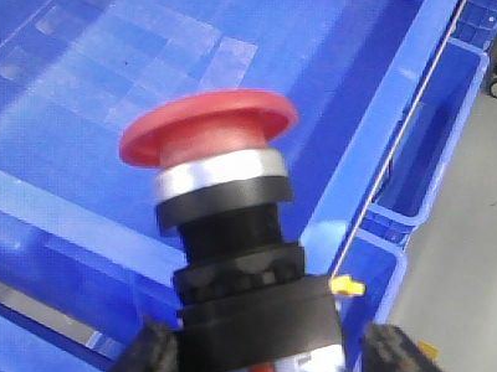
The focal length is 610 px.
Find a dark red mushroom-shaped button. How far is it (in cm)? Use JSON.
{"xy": [194, 128], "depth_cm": 12.0}
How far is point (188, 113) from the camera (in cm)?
11.7
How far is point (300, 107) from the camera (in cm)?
47.9
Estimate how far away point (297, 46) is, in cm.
51.8
